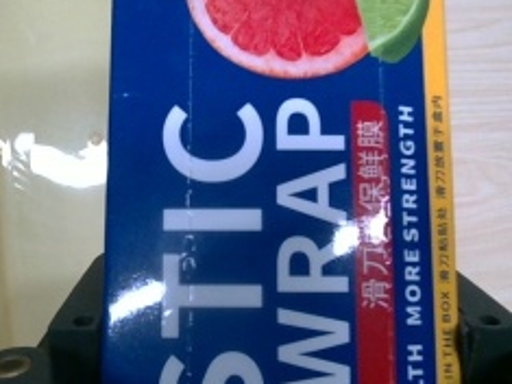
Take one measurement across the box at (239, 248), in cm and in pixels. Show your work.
Real size ≈ 5.4 cm
Edge pixels: (107, 248), (452, 248)
Size in pixels = 452 - 107 = 345 px
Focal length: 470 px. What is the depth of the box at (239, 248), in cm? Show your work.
Distance from the camera = focal length * real size / size in pixels = 470 * 5.4 / 345 = 7.4 cm
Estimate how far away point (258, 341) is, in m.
0.071
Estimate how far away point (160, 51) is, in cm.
7.4
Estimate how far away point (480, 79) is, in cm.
39.0
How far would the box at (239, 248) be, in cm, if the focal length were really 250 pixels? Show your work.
Distance from the camera = focal length * real size / size in pixels = 250 * 5.4 / 345 = 3.9 cm
